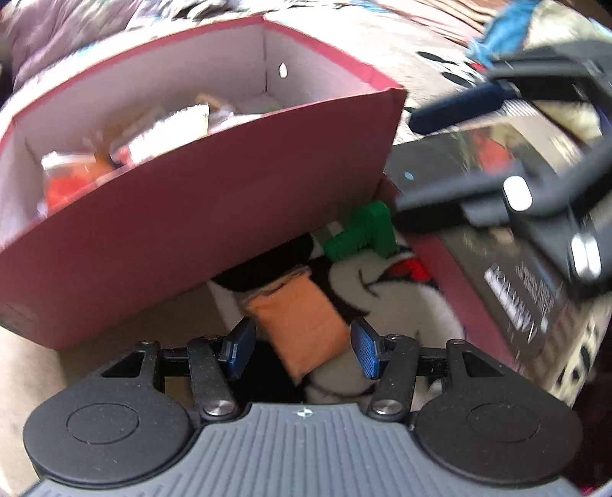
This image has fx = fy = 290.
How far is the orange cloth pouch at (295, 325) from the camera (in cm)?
15.7
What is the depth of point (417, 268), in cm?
20.0
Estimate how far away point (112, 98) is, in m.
0.198
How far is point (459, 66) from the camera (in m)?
0.465
